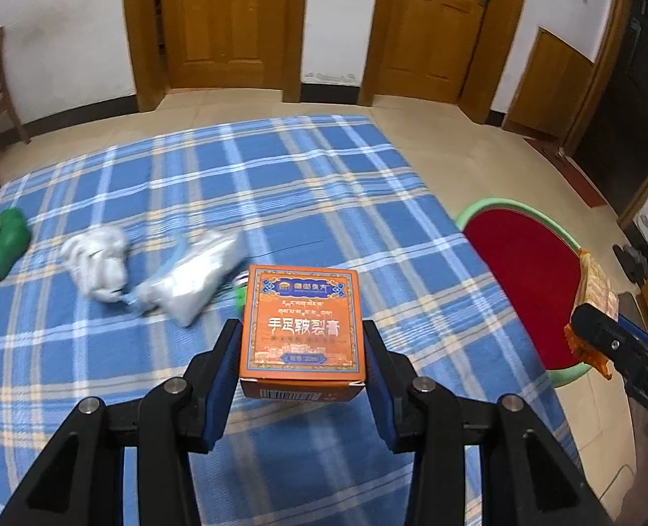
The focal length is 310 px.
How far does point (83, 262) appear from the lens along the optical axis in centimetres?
16.4

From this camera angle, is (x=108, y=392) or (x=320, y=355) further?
(x=108, y=392)

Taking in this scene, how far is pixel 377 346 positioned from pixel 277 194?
0.206m

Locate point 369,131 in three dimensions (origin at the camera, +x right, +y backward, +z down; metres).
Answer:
(0.061, -0.370, -0.170)

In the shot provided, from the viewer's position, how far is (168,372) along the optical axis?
6.57 inches

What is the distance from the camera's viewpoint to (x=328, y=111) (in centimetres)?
155.7

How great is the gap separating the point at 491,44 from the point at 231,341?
230.5cm

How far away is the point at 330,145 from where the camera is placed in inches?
13.31

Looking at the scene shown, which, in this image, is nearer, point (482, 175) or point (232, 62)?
point (482, 175)

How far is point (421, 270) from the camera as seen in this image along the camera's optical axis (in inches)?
9.40

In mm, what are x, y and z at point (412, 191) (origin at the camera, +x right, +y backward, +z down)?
(92, -301, -73)

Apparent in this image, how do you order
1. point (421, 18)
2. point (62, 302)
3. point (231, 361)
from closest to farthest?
point (231, 361) → point (62, 302) → point (421, 18)

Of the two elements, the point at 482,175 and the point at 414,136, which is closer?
the point at 482,175

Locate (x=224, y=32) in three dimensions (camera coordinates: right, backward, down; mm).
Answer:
(-578, -1380, -1382)

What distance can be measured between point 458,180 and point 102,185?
1.405 metres

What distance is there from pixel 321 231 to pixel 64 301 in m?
0.225

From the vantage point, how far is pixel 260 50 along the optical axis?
148.8cm

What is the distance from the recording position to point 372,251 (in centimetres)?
24.4

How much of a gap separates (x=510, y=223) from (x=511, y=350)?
236 mm

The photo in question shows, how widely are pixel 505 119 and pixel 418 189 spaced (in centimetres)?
219.2

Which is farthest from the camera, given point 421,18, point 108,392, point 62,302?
point 421,18

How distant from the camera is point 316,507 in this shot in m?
0.131

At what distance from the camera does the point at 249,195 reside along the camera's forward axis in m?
0.271
